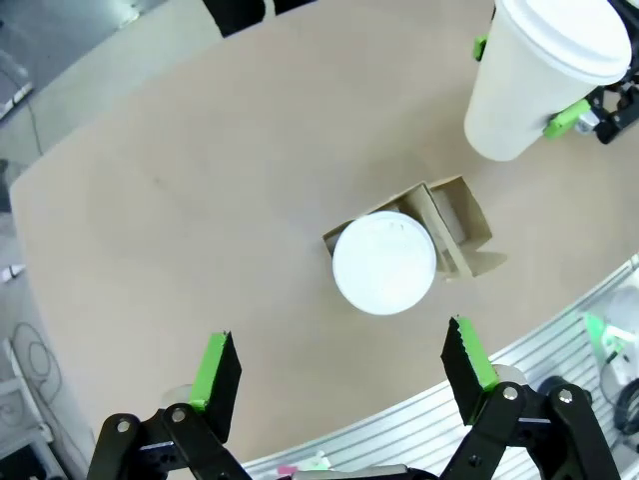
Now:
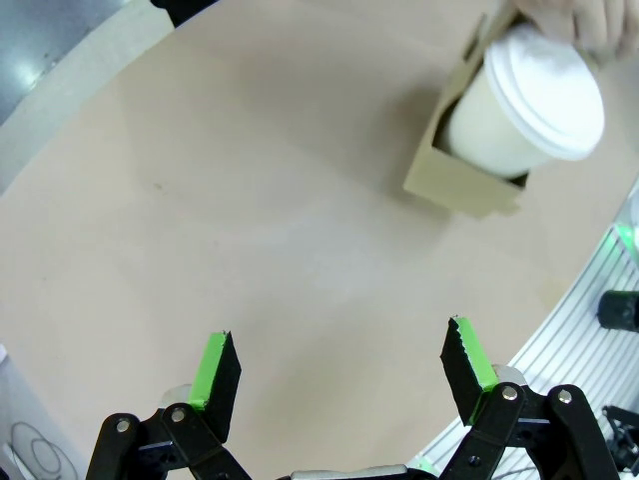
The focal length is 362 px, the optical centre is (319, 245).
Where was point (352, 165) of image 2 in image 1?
[282, 208]
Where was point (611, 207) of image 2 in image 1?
[528, 338]
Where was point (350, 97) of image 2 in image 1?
[308, 152]
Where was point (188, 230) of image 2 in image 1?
[148, 208]
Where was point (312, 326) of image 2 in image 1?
[201, 314]
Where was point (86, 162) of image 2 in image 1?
[103, 127]
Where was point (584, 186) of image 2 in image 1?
[504, 307]
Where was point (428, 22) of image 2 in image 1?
[417, 104]
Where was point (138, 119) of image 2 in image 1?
[148, 109]
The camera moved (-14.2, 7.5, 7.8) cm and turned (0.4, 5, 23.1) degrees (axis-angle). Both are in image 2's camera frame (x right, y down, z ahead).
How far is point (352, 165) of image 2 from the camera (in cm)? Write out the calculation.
Same point in image 1: (282, 208)
Lens distortion: small
With the camera's turn undone = (282, 208) rotated by (-0.4, -5, -23.1) degrees = (239, 234)
Shift in x = 239 − 352 = -113 px
Pixels from centre = 239 − 319 = -80 px
Depth = (focal length × move right − pixels from centre × move ahead) / shift = (362 × (-14.2) − (-80) × 7.8) / (-113) = (-5140.4 − (-624)) / (-113) = -4516.4 / (-113) = 40.0 cm
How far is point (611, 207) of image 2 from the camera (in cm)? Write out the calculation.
Same point in image 1: (528, 338)
Lens distortion: too large to triangulate
Depth ≈ 42.8 cm
